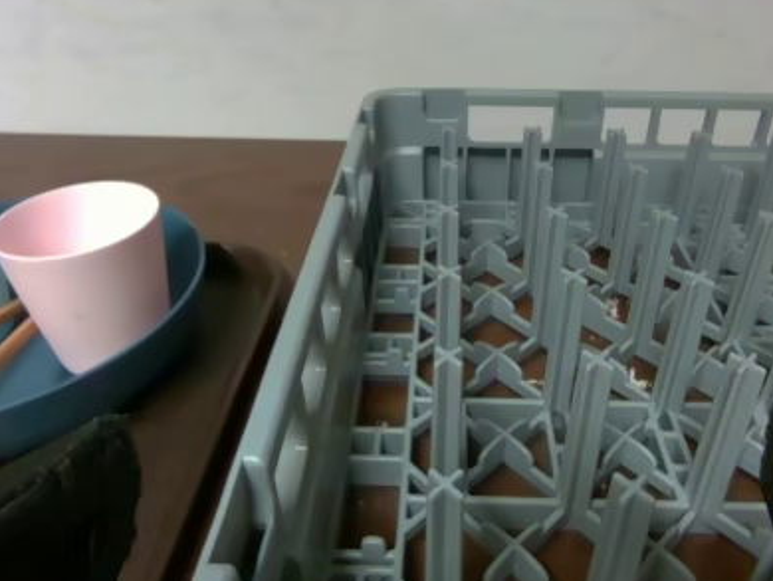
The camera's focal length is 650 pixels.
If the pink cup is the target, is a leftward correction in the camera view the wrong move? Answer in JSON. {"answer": "no"}
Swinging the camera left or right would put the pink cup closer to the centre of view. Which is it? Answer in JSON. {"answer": "left"}
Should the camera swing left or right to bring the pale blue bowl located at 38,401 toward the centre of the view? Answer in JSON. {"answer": "left"}
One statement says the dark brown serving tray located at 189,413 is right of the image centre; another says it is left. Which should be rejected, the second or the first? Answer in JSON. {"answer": "the first"}
